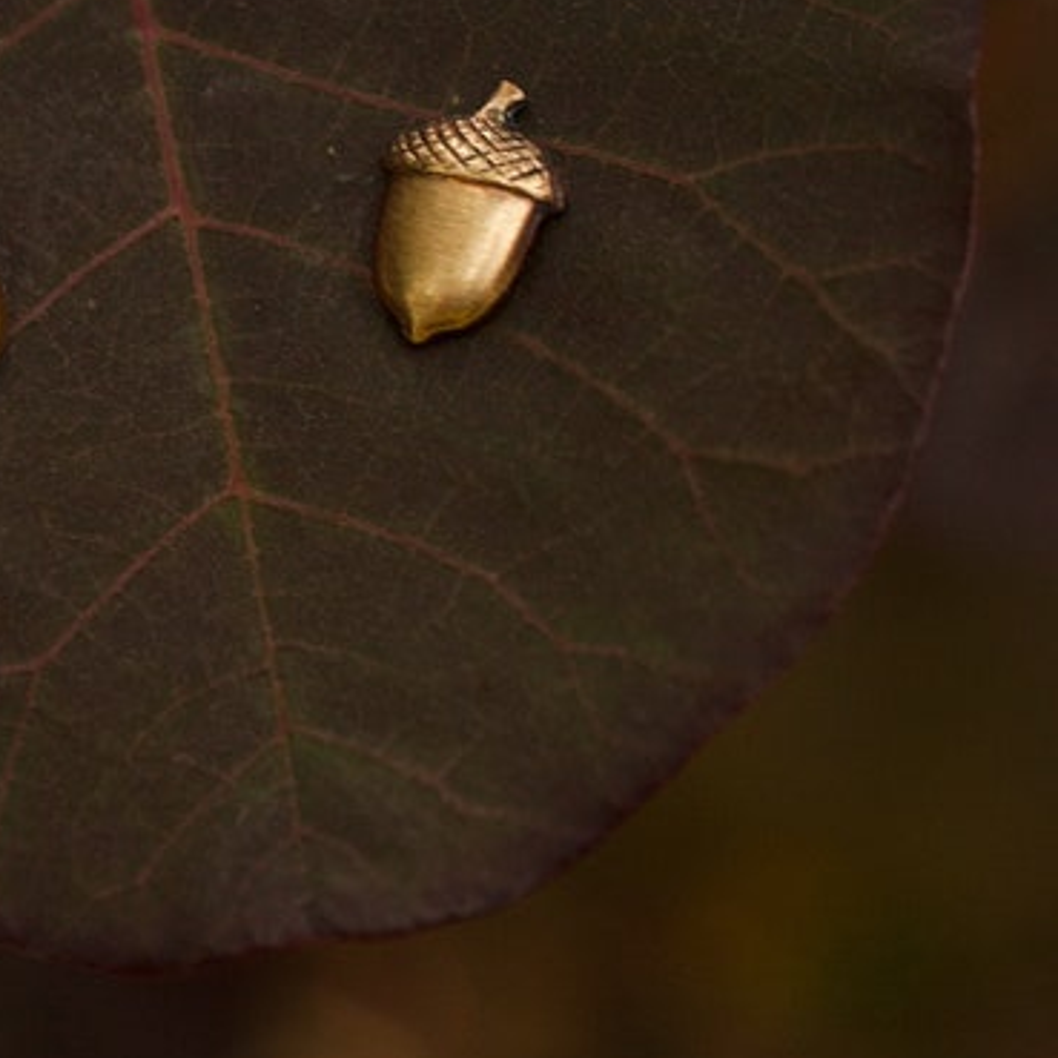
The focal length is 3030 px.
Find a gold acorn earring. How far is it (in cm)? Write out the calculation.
Pixel: (460, 216)
Opposite edges: (408, 339), (514, 84)
Apparent span = √((514 − 408)² + (339 − 84)²) = 276 px
Physical span ≈ 1.1 cm
Depth = focal length × physical span / apparent span = 3030 × 1.1 / 276 = 12.1 cm
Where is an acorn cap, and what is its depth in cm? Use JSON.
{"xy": [480, 150], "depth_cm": 12.2}
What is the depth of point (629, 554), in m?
0.121
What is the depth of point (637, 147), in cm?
12.3
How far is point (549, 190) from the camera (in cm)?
12.2
